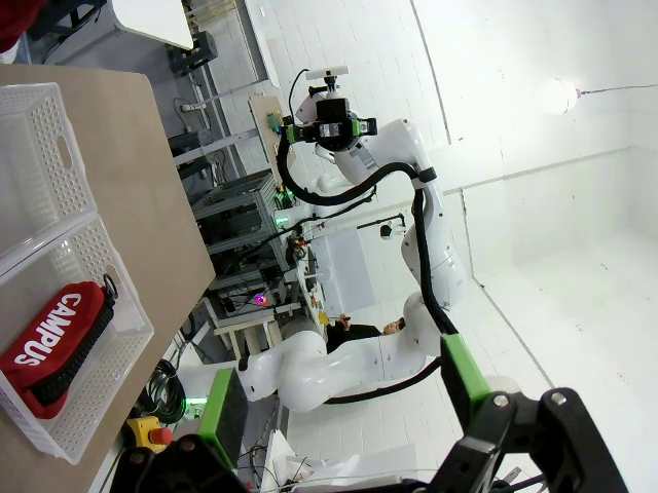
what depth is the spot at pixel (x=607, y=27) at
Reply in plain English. Close to 2.90 m.
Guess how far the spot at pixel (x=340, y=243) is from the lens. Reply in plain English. Looks like 3.37 m.
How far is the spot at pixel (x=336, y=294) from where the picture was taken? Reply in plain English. Maybe 3.41 m.
